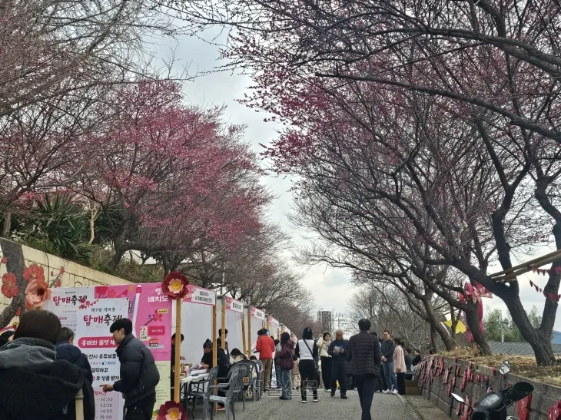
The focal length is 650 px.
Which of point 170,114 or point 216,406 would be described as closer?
point 216,406

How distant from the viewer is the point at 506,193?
11211 mm

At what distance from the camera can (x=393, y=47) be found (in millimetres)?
9188

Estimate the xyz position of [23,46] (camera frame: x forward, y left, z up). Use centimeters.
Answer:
(920, 362, 231)

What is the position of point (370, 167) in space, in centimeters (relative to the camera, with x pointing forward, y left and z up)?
(1321, -181, 87)

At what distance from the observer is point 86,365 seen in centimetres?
582

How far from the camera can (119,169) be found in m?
18.1

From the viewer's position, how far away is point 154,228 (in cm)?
2222

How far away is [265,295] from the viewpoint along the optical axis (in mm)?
45531

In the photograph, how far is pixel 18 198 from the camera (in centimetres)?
1267

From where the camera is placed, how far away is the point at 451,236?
12383 millimetres

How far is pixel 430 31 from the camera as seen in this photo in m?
6.95

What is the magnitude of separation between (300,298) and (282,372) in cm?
4252

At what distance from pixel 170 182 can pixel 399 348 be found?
28.1 ft

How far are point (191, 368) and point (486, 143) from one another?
7.47m

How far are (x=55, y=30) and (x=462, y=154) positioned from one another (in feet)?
26.3

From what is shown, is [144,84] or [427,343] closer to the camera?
[144,84]

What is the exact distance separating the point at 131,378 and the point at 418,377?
48.2ft

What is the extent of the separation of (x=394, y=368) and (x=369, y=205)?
5.60 m

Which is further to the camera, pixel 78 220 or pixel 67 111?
pixel 78 220

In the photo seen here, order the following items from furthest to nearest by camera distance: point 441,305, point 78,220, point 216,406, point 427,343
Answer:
point 427,343 > point 441,305 > point 78,220 > point 216,406

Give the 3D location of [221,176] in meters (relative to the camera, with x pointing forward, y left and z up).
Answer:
(24.06, 2.17, 1.22)

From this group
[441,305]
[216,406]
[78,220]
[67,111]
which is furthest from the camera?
[441,305]
